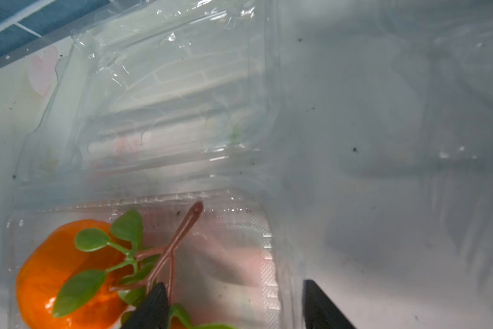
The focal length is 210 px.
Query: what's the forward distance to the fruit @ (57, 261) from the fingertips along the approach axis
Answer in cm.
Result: Approximately 2.1 cm
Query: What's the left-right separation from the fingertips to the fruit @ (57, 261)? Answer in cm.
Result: Left by 9.7 cm
